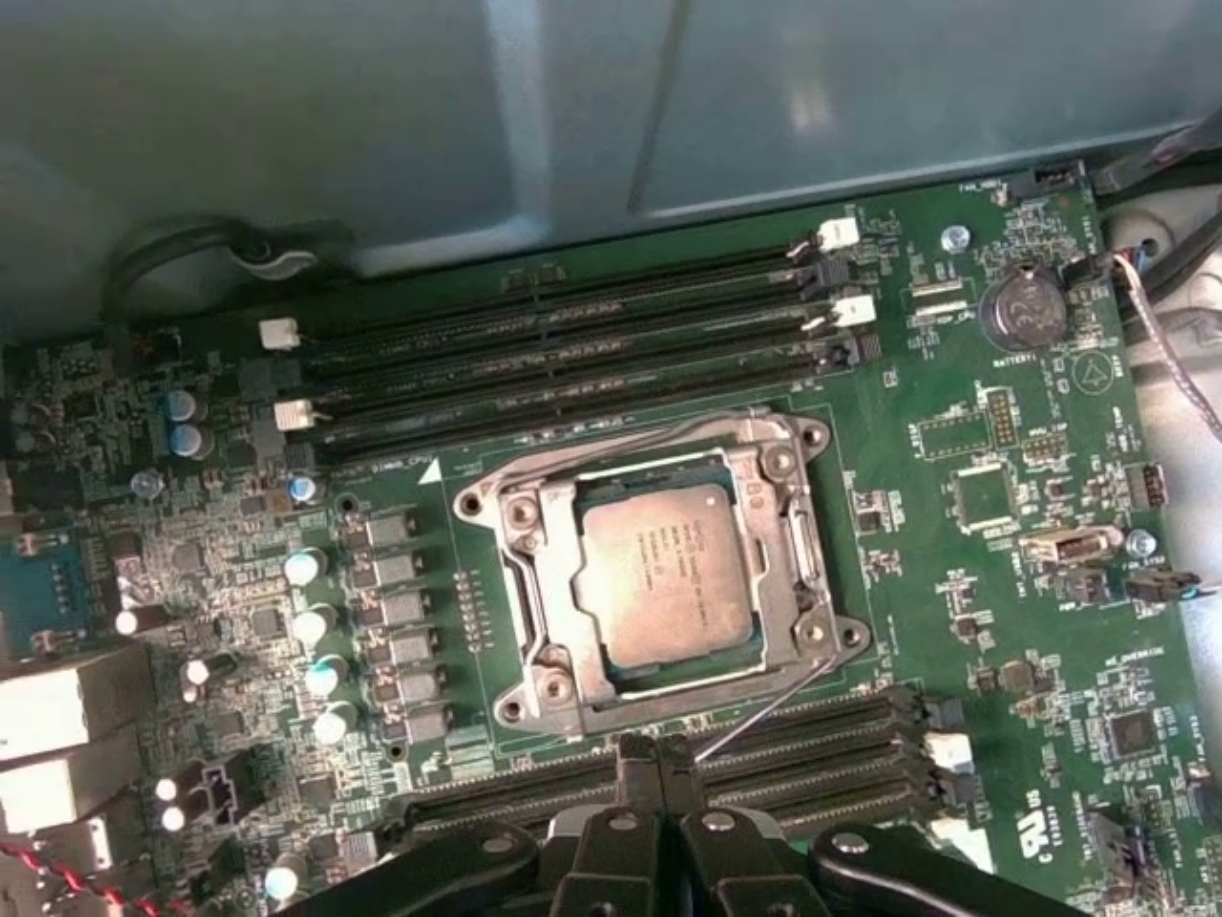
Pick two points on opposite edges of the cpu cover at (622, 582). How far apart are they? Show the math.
Physical span ≈ 8.3 cm
Edge pixels: (509, 605), (819, 543)
Apparent span = √((819 − 509)² + (605 − 543)²) = 316 px
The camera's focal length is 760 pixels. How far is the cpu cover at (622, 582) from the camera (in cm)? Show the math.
Distance from the camera = focal length × physical span / apparent span = 760 × 8.3 / 316 = 20.0 cm
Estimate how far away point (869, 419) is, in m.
0.209
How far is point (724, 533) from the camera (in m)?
0.197
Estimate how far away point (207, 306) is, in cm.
19.7
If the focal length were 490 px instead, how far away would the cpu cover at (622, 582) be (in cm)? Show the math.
Distance from the camera = focal length × physical span / apparent span = 490 × 8.3 / 316 = 12.9 cm
